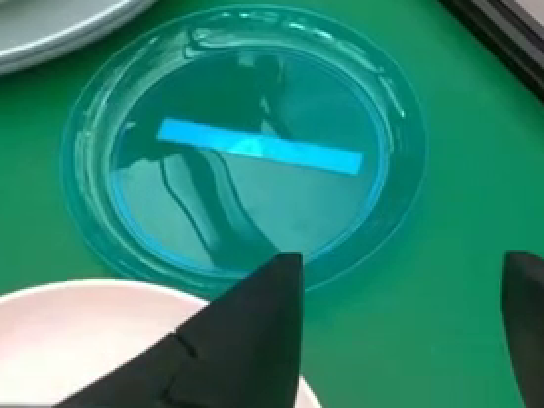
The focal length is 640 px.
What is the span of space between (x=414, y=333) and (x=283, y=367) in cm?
16.7

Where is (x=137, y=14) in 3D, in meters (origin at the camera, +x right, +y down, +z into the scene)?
(-0.066, -0.094, 0.321)

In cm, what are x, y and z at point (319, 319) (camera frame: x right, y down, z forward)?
(1.9, 4.5, 25.2)

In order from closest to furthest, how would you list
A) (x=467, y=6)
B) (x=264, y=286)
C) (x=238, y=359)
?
1. (x=238, y=359)
2. (x=264, y=286)
3. (x=467, y=6)

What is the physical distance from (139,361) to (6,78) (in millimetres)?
293

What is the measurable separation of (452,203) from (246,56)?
0.421 ft

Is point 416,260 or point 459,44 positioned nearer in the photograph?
point 416,260

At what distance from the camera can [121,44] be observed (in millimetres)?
335

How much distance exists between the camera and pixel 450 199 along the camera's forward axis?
275 millimetres

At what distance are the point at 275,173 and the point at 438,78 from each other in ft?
0.32

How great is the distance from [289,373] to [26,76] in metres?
0.28

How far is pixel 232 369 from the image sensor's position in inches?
2.65

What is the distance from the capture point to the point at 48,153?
11.91 inches

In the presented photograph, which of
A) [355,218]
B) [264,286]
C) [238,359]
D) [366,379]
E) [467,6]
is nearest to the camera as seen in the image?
[238,359]

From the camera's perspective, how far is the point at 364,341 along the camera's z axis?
0.25 meters

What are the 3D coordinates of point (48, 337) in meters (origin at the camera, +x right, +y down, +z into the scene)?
(-0.081, 0.048, 0.247)

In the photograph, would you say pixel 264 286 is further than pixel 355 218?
No

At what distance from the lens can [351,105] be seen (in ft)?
1.00

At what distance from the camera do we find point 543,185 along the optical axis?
0.28m

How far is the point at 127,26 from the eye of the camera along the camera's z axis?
34.0 cm

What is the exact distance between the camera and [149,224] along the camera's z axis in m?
0.28

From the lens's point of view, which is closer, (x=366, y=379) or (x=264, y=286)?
(x=264, y=286)

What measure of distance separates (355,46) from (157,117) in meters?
0.10
